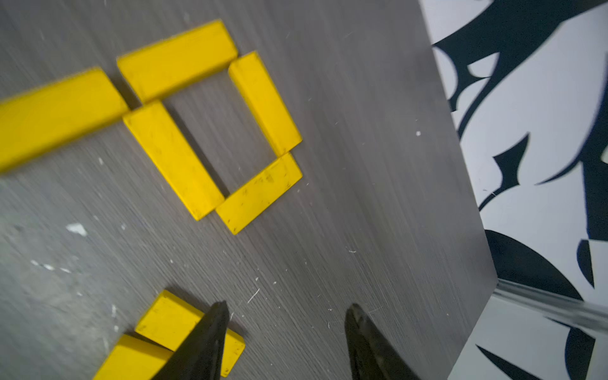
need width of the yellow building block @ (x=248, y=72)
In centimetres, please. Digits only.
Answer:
3.3
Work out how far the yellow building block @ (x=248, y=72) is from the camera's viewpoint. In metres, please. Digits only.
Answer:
0.199
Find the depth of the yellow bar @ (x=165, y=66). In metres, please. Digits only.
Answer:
0.171
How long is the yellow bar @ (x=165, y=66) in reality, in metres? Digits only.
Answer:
0.091
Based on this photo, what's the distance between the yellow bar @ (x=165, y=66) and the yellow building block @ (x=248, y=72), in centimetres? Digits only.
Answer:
6.7
